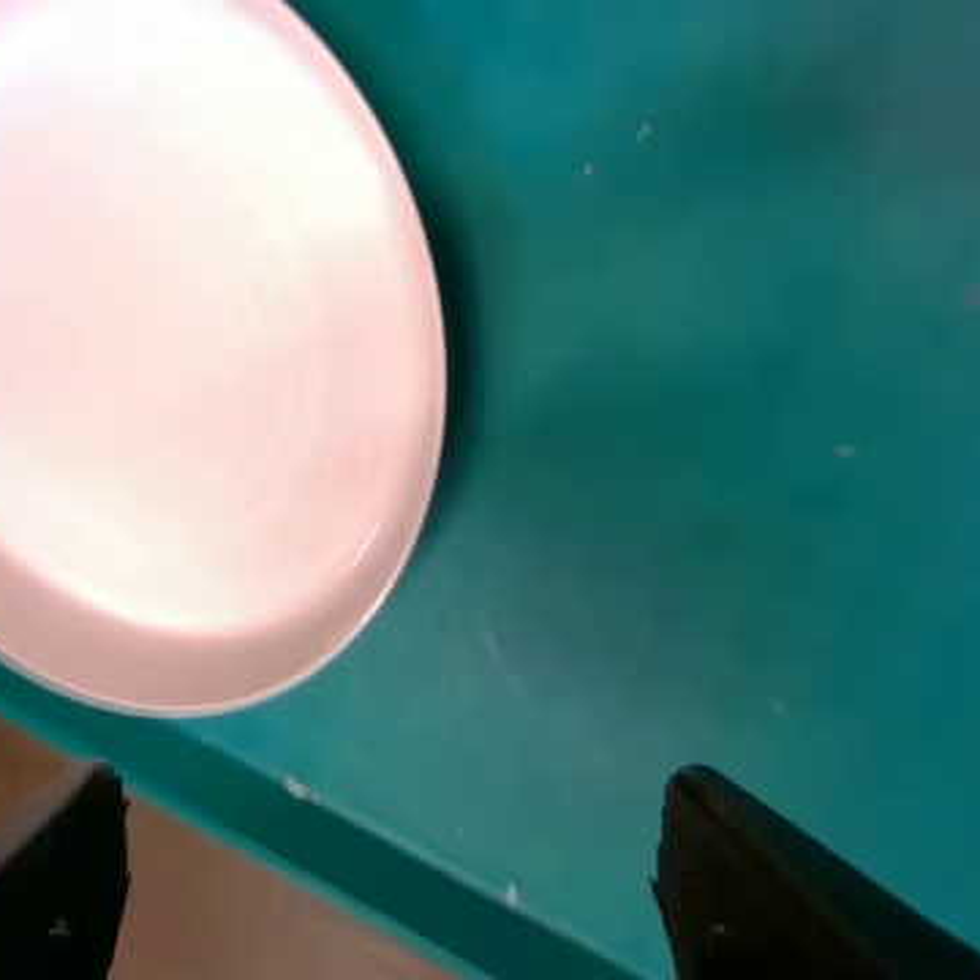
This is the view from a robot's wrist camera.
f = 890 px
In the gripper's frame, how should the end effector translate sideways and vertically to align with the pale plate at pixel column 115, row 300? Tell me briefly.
It's 0.069 metres to the left and 0.022 metres up.
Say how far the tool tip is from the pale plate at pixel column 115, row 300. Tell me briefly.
Looks like 0.163 metres.
